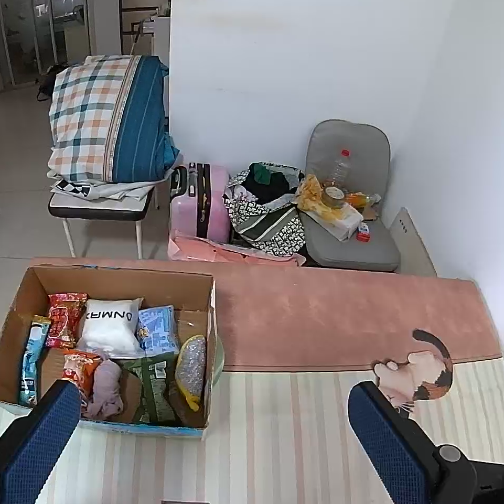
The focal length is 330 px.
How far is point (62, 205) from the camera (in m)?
1.12
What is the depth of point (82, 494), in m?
0.39
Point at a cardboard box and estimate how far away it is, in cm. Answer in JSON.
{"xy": [190, 292], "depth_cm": 53.9}
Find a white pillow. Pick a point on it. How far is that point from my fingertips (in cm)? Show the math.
Where the fingertips would meet: pixel (215, 379), depth: about 12.9 cm
White pillow: pixel (109, 326), depth: about 49.0 cm
Ahead = object depth - fingertip depth = 49.0 - 12.9 = 36.1 cm
Right of the fingertips: about -16.3 cm
Down from the fingertips: about 2.1 cm
Straight-line distance = sqrt(ahead^2 + right^2 + down^2) = sqrt(36.1^2 + (-16.3)^2 + 2.1^2) = 39.7 cm
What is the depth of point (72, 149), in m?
1.05
